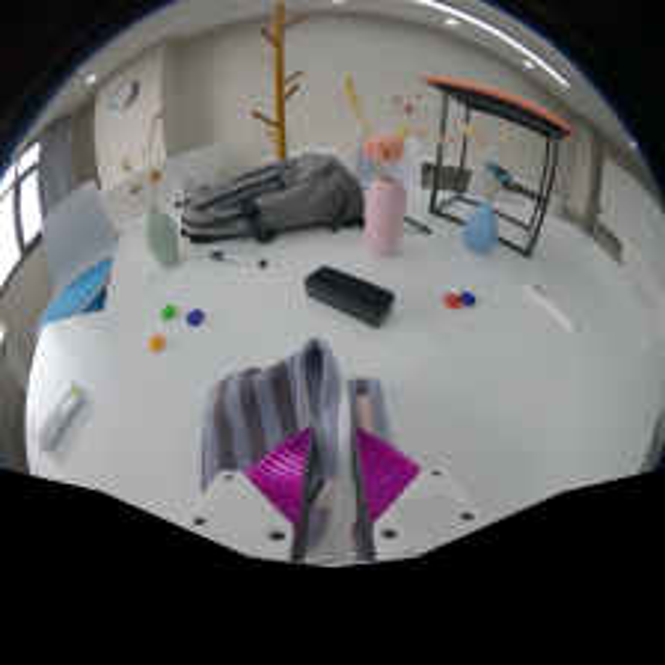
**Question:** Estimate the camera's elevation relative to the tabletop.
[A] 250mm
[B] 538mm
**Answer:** [A] 250mm

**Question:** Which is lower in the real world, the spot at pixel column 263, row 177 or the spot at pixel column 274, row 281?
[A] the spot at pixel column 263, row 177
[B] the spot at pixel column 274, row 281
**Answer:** [B] the spot at pixel column 274, row 281

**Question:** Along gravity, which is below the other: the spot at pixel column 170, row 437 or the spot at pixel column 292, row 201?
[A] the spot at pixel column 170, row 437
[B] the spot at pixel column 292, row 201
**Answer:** [A] the spot at pixel column 170, row 437

